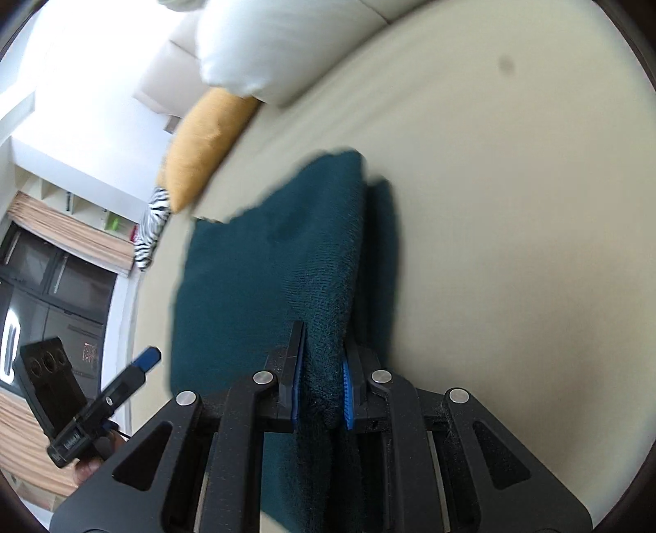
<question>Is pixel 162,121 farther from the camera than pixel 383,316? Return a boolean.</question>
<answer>True</answer>
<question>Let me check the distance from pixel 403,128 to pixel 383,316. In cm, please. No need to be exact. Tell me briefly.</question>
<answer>My estimate is 13 centimeters.</answer>
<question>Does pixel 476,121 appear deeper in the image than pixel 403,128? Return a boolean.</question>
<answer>False</answer>
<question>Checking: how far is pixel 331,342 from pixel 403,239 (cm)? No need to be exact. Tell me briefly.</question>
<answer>That's roughly 7 centimeters.</answer>
